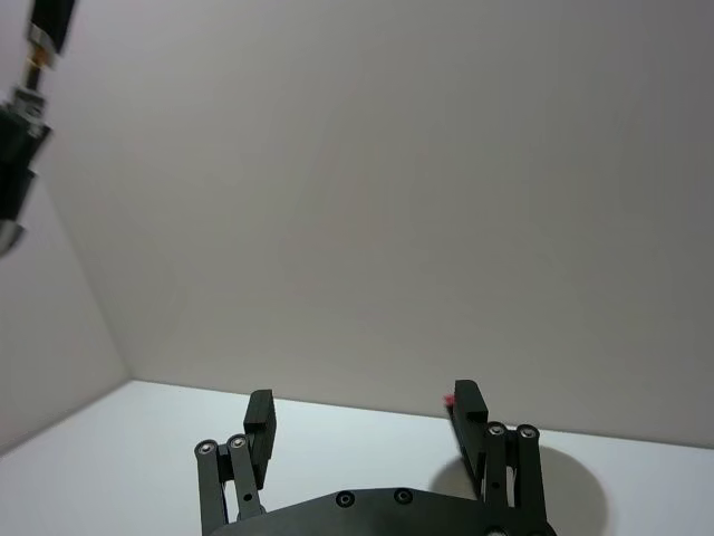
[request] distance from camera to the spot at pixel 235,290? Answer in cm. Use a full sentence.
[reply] The spot at pixel 235,290 appears at a camera distance of 60 cm.
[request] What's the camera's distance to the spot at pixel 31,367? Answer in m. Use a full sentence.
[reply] Seen from the camera, the spot at pixel 31,367 lies at a depth of 0.70 m.
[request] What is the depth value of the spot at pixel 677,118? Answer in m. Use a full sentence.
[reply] In camera coordinates, the spot at pixel 677,118 has a depth of 0.28 m.
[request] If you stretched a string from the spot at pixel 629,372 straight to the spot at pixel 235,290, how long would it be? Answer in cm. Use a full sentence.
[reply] Taking depth into account, the spot at pixel 629,372 and the spot at pixel 235,290 are 46 cm apart.
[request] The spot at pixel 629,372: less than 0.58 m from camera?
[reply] Yep
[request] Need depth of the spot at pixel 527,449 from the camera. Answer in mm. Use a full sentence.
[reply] The distance between the lens and the spot at pixel 527,449 is 130 mm.
